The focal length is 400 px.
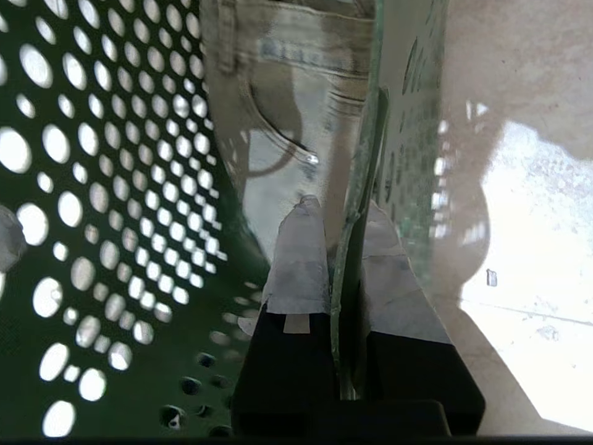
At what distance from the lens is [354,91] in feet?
1.038

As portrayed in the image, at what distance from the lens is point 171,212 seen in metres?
0.261

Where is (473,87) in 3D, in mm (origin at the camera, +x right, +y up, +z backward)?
(173, 132, -388)

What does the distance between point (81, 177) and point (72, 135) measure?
20 millimetres

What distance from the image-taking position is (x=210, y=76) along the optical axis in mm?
302

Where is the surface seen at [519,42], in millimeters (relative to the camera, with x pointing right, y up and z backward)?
(205, 165, -362)

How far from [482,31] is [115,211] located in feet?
1.178

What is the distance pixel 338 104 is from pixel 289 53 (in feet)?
0.180

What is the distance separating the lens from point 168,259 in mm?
264

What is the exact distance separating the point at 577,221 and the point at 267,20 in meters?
0.344

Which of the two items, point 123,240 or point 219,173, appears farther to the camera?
point 219,173

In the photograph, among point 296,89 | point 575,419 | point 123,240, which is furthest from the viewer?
point 575,419

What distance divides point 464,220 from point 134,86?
34.6 centimetres

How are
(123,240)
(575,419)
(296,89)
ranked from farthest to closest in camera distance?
1. (575,419)
2. (296,89)
3. (123,240)

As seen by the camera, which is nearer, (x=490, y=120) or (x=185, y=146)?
(x=185, y=146)

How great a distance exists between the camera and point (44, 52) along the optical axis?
0.565 ft

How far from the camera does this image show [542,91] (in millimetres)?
367

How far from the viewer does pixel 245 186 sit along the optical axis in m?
0.332

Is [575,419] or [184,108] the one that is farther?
[575,419]

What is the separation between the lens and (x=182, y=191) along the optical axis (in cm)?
27.1

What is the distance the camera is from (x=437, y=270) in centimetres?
44.9

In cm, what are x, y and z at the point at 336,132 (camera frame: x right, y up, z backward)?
(3.2, 7.2, -32.0)

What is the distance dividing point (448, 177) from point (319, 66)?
19.2 centimetres
